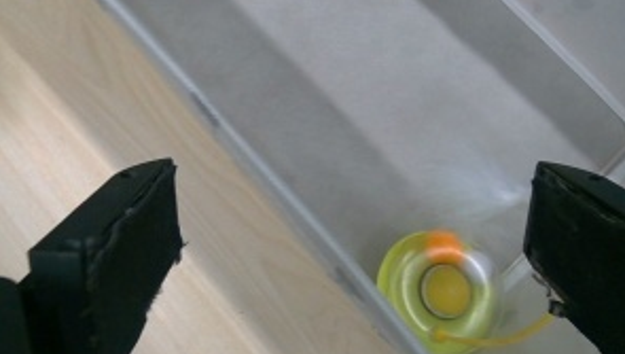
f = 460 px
the surface at [157, 26] to the surface at [56, 77] straight line = 10cm
the surface at [210, 225] depth value = 38cm
the surface at [418, 7] camera depth = 40cm
the surface at [106, 104] distance to camera = 39cm
depth of the surface at [157, 26] = 40cm
depth reading for the surface at [56, 77] = 40cm
the surface at [274, 117] camera depth = 39cm
